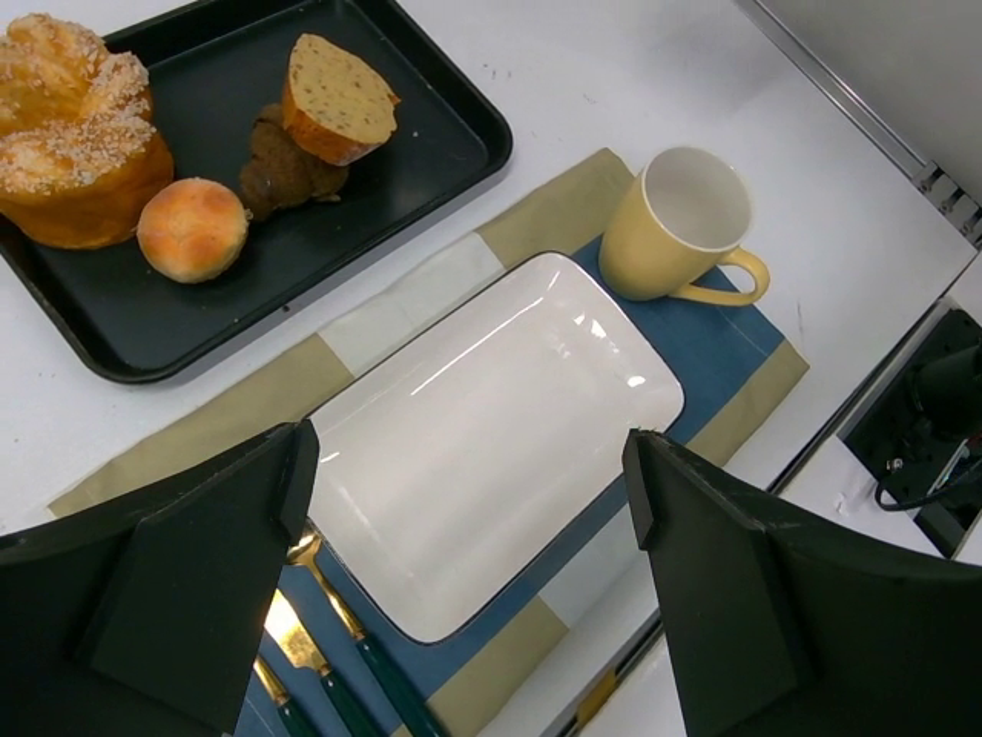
The Euclidean distance from the gripper fingertips to the bun at (192, 229) is 30.2 centimetres.
From the hand's current position, the cup is to the right.
The approach depth from the fingertips to the plate at (479, 438) is about 13.4 centimetres.
The cup has a depth from the camera of 43.7 centimetres.
